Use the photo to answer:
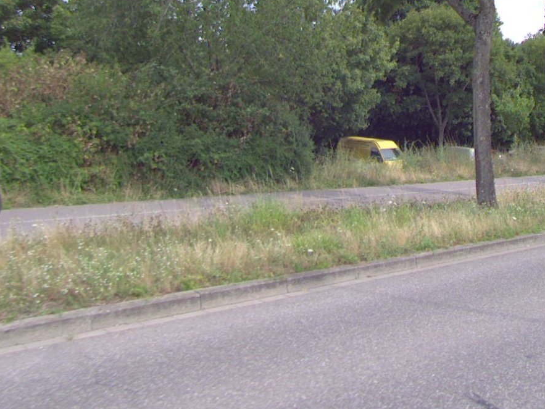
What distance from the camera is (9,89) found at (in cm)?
1287

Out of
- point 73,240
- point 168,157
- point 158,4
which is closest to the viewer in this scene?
point 73,240

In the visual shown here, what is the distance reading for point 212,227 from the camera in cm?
721

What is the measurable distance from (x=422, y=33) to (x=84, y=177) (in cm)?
3128

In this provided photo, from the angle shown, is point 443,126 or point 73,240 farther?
point 443,126

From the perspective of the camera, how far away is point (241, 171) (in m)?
14.3

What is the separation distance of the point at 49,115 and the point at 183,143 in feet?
9.61

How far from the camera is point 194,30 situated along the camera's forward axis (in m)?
16.6

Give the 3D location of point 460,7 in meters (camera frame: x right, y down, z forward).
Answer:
(3.53, -3.55, 10.99)

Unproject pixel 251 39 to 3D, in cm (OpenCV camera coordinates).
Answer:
(-52, -390, 1488)

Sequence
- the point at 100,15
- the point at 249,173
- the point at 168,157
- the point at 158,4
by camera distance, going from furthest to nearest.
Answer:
the point at 100,15 > the point at 158,4 > the point at 249,173 > the point at 168,157

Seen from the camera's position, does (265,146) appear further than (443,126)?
No

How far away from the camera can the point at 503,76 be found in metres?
39.4

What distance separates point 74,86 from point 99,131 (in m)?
1.48

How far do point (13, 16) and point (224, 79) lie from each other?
474 inches

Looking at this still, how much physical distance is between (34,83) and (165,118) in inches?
107

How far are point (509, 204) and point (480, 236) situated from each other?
5.33 ft

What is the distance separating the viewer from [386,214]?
9.51 metres

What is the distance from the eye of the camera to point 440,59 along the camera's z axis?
125ft

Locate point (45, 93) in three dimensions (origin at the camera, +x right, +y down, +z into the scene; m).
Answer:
(-4.79, -2.28, 13.18)

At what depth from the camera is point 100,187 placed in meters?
12.5

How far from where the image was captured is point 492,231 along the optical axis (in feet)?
28.9

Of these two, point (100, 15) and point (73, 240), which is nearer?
point (73, 240)
